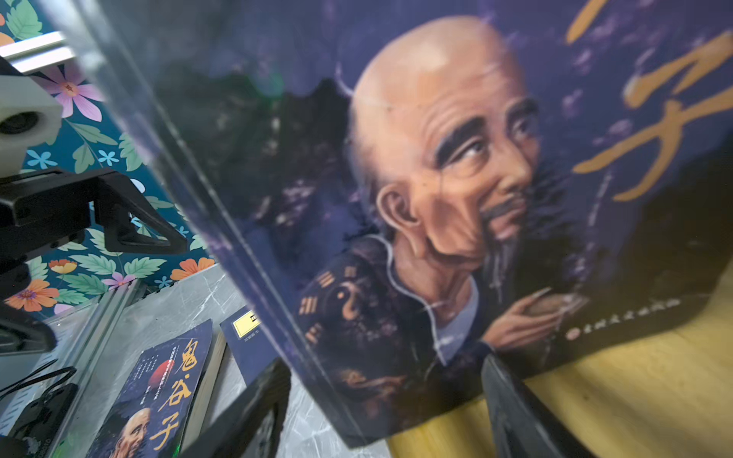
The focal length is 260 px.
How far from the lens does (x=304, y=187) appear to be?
0.200 feet

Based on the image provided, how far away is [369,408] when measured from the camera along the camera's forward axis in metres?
0.096

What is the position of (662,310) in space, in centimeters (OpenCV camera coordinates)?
(10.5, 3.2, 9.7)

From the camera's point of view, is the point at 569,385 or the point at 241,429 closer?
the point at 241,429

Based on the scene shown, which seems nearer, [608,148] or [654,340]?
[608,148]

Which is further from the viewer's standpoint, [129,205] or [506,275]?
[129,205]

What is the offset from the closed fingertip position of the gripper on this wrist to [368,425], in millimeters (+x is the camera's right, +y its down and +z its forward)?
(-5, 24, 6)

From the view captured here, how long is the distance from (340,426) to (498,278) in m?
0.079

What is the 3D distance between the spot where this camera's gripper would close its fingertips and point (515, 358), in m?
0.051

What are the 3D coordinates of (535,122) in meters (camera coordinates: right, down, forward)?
(0.036, -0.022, 0.062)

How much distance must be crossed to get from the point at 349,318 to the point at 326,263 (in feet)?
0.065

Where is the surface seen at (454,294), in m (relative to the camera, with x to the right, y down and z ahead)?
(0.023, 0.022, 0.081)

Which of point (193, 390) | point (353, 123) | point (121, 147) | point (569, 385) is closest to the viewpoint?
point (353, 123)

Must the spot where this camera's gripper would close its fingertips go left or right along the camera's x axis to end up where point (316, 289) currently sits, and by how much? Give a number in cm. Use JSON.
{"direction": "left", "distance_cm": 1.8}

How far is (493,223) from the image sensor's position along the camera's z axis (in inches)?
2.83

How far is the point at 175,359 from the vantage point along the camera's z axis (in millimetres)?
386

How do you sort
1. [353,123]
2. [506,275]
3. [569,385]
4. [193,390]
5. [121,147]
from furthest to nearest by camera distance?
[121,147] > [193,390] > [569,385] > [506,275] > [353,123]

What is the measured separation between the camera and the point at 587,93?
0.060 metres

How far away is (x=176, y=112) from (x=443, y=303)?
0.265ft

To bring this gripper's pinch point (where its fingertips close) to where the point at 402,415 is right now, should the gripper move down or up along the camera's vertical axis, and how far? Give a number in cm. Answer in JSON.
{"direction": "down", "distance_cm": 2.1}

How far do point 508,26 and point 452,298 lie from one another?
0.219ft

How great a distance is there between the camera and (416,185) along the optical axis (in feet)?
0.212

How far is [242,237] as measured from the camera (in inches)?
2.47

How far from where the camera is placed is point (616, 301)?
0.302ft

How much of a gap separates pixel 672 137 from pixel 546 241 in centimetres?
3.9

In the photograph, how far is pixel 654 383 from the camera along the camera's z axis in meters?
0.095

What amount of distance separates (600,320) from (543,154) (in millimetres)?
71
